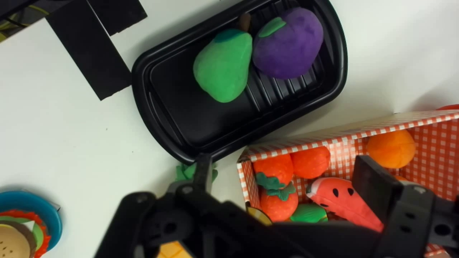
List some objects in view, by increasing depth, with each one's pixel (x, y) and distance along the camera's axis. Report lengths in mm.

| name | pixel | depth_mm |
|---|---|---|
| purple plush eggplant | [286, 47] | 271 |
| green plush pear | [221, 69] | 275 |
| black tape strip | [75, 24] | 303 |
| black tape strip | [116, 16] | 306 |
| orange plush fruit | [277, 172] | 311 |
| orange plush fruit | [311, 163] | 327 |
| orange plush fruit | [277, 210] | 329 |
| blue bowl | [24, 201] | 337 |
| orange plush fruit | [394, 149] | 340 |
| red checkered box | [434, 165] | 340 |
| red plush tomato | [337, 195] | 346 |
| black tray | [186, 122] | 348 |
| green plush vegetable | [310, 213] | 362 |

